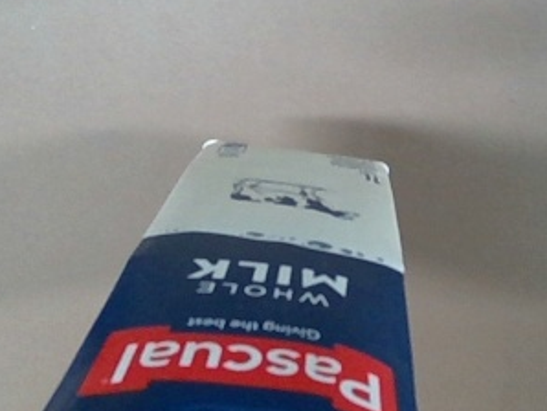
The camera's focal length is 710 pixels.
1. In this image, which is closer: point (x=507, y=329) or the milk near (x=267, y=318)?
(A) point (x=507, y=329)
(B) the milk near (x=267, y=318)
B
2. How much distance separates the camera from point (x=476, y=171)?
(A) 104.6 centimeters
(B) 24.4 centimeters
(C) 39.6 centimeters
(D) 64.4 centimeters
C
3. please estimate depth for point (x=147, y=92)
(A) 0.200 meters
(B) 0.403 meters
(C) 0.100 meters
B
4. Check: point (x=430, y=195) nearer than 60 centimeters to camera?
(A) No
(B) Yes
B
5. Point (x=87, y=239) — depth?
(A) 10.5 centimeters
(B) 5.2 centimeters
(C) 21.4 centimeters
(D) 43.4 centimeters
D
